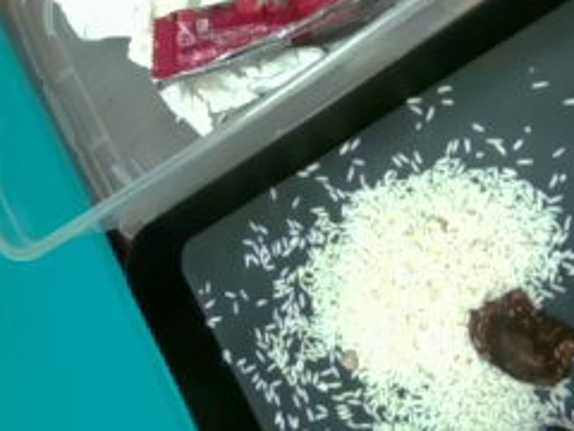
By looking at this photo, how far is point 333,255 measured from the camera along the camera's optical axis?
387 millimetres

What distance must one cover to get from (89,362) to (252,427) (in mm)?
105

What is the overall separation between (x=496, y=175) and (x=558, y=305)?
0.194ft

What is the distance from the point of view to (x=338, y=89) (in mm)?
357

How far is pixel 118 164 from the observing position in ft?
1.411

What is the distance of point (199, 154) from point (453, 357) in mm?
147

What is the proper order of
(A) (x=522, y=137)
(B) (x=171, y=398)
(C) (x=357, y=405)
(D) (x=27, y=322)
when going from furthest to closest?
(D) (x=27, y=322)
(B) (x=171, y=398)
(C) (x=357, y=405)
(A) (x=522, y=137)

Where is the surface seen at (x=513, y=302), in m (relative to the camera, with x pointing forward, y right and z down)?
(0.356, 0.094, 0.037)

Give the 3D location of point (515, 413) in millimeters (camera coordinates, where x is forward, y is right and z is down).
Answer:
(360, 95, 84)

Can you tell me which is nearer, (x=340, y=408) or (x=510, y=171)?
(x=510, y=171)

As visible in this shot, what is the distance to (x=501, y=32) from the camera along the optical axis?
0.354m

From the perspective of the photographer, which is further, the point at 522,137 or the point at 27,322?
the point at 27,322

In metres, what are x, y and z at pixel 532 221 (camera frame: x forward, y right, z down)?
(0.354, 0.101, 0.002)

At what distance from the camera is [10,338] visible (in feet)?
1.517

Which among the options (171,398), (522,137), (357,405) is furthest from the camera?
(171,398)

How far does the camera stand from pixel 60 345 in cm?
44.8

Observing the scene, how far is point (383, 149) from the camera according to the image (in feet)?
1.235

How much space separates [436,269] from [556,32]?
0.113 metres

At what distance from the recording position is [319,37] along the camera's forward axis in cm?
36.1

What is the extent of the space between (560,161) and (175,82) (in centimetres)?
17.5

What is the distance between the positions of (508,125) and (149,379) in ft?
0.738

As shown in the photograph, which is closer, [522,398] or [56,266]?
[522,398]

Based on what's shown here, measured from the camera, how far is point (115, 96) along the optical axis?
429 mm
